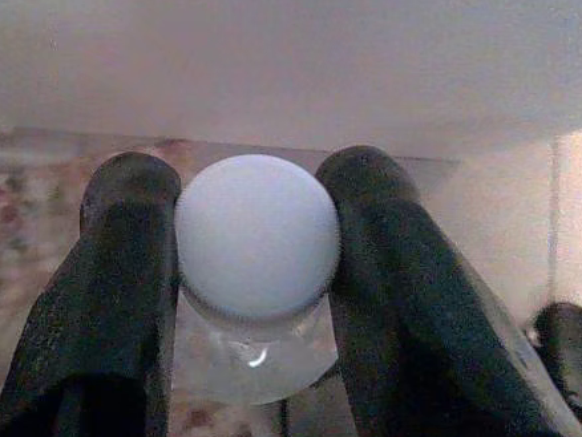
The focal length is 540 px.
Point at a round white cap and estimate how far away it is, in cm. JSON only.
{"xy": [255, 219], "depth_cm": 8.3}
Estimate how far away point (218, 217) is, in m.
0.08
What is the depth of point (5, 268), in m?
0.65
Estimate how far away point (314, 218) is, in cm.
8.3
